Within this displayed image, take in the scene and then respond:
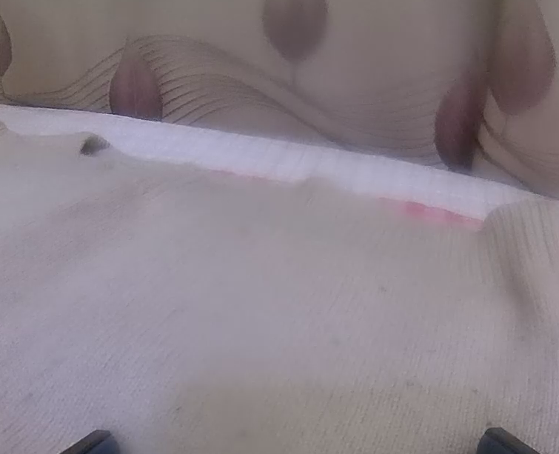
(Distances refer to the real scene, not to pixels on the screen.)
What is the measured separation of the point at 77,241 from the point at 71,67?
0.34 metres

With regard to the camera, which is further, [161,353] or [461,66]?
[461,66]

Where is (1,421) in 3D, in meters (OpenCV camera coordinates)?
(-0.068, 0.044, 0.115)

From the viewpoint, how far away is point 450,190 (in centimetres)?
37.9

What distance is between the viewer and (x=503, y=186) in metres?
0.40

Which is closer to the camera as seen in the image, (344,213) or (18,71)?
(344,213)

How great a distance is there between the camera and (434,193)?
1.213 ft

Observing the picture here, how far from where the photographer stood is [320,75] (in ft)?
1.38

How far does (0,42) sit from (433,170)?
0.41m

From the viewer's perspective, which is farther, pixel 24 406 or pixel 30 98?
pixel 30 98

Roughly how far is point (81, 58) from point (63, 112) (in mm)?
53

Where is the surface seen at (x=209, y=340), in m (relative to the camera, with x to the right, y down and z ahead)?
(-0.020, 0.031, 0.151)

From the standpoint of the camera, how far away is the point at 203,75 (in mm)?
446

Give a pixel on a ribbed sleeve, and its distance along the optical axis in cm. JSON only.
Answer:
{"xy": [541, 286], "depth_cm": 17.2}

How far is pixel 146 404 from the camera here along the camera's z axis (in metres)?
0.13

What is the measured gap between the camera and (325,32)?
40.7 cm

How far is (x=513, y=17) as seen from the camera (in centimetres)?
33.0

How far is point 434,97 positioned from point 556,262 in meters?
0.24
